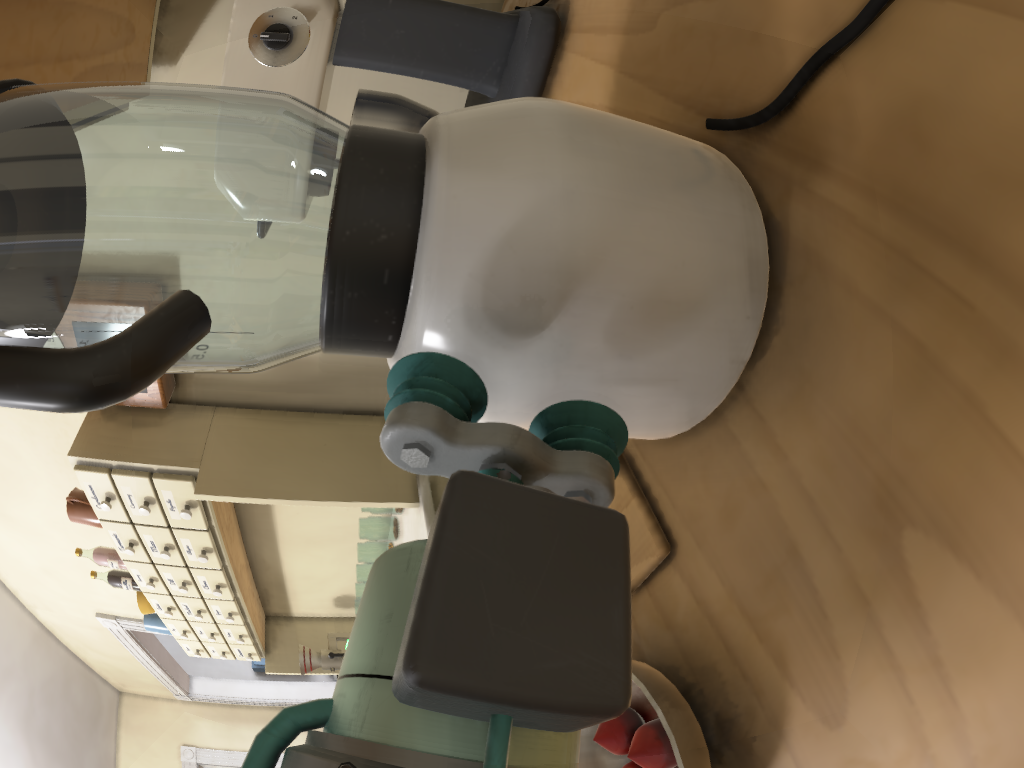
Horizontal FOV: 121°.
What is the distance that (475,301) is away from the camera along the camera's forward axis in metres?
0.161

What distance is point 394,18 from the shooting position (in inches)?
15.88

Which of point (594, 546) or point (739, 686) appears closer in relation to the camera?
point (594, 546)

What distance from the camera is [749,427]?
0.665ft

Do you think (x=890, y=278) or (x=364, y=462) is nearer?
(x=890, y=278)

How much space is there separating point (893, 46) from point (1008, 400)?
0.141 meters

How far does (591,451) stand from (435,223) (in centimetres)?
9.0

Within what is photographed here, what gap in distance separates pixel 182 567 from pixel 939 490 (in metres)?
1.481

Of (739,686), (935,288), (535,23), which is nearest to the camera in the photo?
(935,288)

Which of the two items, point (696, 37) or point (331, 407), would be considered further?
point (331, 407)

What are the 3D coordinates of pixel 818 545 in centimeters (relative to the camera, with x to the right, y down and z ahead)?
(12.2, 6.4, 16.0)

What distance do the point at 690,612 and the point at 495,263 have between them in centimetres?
20.0

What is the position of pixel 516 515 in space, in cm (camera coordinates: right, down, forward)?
(0.1, 2.0, 7.2)

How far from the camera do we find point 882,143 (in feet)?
0.434

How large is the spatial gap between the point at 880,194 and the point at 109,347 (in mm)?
257

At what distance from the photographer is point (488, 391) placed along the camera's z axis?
0.185 m

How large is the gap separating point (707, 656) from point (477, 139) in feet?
0.844

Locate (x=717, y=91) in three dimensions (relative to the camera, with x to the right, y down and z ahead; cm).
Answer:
(11.4, -16.2, 21.8)

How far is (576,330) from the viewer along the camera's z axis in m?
0.164

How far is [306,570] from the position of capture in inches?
60.26

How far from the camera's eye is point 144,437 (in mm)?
880

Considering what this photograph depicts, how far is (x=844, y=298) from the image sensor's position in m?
0.157

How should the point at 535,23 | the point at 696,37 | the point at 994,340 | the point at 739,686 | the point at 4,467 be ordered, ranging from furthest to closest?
the point at 4,467, the point at 535,23, the point at 696,37, the point at 739,686, the point at 994,340
